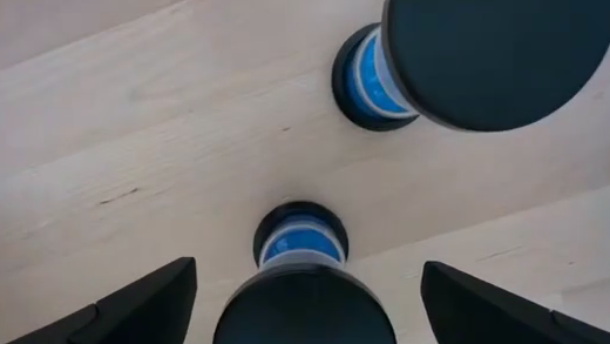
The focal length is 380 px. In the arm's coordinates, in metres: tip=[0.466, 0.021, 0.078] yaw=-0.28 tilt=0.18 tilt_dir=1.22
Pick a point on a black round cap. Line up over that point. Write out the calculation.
Black round cap: pixel (494, 54)
Where the gripper would land: (307, 275)
Error right in the image: about 0.036 m
Error up in the image: about 0.056 m
Image right, in the arm's axes = (cos(yaw), sin(yaw)) = (cos(-0.28), sin(-0.28)) = (0.961, -0.276)
Image up, in the arm's axes = (-sin(yaw), cos(yaw)) = (0.276, 0.961)
Move = error right * image right + error up * image up = 0.036 * (0.961, -0.276) + 0.056 * (0.276, 0.961) = (0.050, 0.044) m
Goal = tip + move = (0.466, 0.021) + (0.050, 0.044) = (0.516, 0.065) m
Distance to move = sqrt(0.050^2 + 0.044^2) = 0.067 m
Lined up to begin with (within 0.02 m)? 0.067 >= 0.02, so no
